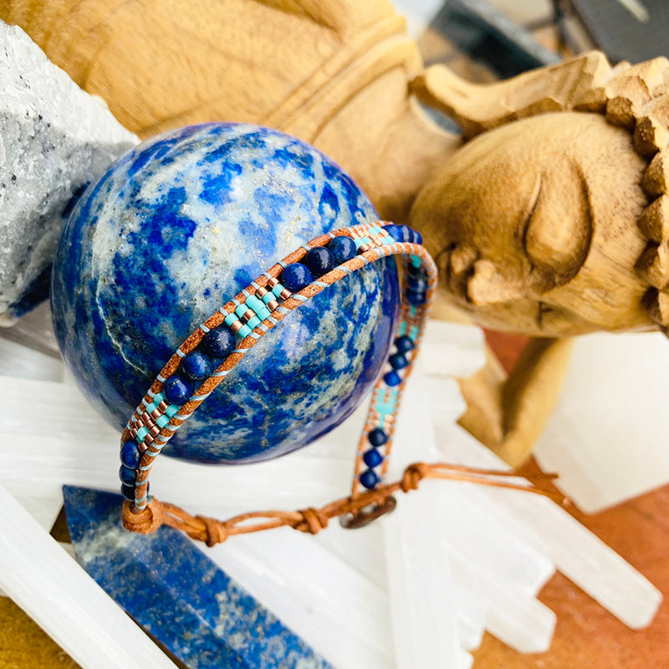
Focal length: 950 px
> Could you tell me the width of the lapis lazuli sphere at 202,264?
60 millimeters
> how long is the thing, the wooden carved ear
44 millimeters
> Estimate, in the real 3D scene, the distance from the wooden carved ear at 513,93 to the lapis lazuli sphere at 202,264.
106 millimeters
> Which is at less depth: the beaded wrap bracelet or the wooden carved ear?
the beaded wrap bracelet
> Say the depth of the lapis lazuli sphere at 202,264.
151 millimeters
